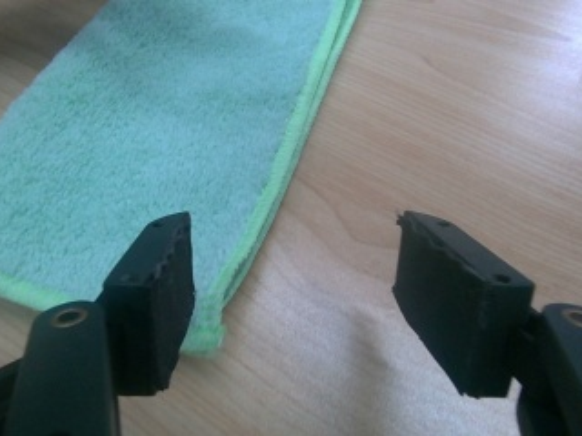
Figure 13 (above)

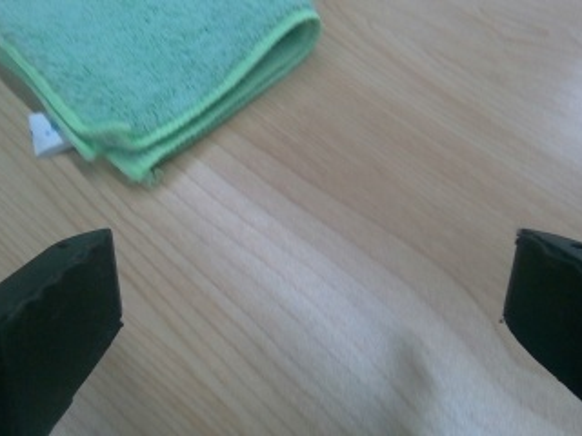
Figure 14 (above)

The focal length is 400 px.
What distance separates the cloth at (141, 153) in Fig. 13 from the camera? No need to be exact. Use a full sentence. Along the camera's viewing axis, the cloth at (141, 153) in Fig. 13 is 17 centimeters out.
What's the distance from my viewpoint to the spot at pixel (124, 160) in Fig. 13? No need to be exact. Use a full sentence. The camera's distance to the spot at pixel (124, 160) in Fig. 13 comes out to 17 centimeters.
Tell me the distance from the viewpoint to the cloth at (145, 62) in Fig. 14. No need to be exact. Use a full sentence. The depth of the cloth at (145, 62) in Fig. 14 is 18 centimeters.
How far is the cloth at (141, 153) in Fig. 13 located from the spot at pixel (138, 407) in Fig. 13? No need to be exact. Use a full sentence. distance from the cloth at (141, 153) in Fig. 13 to the spot at pixel (138, 407) in Fig. 13 is roughly 11 centimeters
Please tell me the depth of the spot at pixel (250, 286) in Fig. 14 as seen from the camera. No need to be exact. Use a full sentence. The distance between the lens and the spot at pixel (250, 286) in Fig. 14 is 14 centimeters.
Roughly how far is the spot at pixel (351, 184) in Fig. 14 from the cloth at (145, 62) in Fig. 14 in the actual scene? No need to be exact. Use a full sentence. In the real scene, the spot at pixel (351, 184) in Fig. 14 and the cloth at (145, 62) in Fig. 14 are separated by 11 centimeters, point to point.
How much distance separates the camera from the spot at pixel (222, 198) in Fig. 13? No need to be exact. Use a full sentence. The estimated depth of the spot at pixel (222, 198) in Fig. 13 from the camera is 16 centimeters.
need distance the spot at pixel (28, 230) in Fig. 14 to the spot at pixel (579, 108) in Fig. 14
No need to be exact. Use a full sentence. In the real scene, the spot at pixel (28, 230) in Fig. 14 and the spot at pixel (579, 108) in Fig. 14 are separated by 24 centimeters, point to point.
